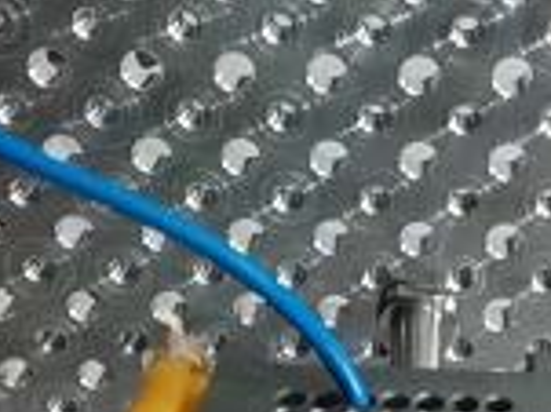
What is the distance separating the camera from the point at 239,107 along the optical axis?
0.803 ft

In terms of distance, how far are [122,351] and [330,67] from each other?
0.300ft

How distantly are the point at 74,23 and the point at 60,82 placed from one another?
0.55 inches

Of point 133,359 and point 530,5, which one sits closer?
point 530,5

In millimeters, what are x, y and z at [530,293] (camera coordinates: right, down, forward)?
(60, 21, 255)

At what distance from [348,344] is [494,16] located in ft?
0.293

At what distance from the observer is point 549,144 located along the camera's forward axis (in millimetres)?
238

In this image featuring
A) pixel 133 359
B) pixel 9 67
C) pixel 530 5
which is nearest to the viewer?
pixel 530 5

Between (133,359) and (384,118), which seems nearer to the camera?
(384,118)

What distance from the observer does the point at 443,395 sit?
5.15 inches

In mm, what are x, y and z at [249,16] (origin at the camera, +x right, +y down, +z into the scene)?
(-5, -40, 235)

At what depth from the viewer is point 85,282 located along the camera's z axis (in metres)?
0.270

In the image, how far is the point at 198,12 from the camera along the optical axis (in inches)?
9.32

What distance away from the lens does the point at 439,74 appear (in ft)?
0.770

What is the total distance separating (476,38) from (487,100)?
14 millimetres

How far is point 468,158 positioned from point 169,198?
0.069 m

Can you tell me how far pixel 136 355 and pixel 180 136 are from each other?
6.1cm

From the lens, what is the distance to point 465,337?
10.31 inches

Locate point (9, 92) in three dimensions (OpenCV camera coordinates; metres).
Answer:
(-0.058, -0.025, 0.251)

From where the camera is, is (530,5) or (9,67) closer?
(530,5)

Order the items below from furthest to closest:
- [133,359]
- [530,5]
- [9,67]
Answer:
[133,359]
[9,67]
[530,5]

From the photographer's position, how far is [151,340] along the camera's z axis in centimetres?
27.5

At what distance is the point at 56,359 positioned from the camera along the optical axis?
281mm
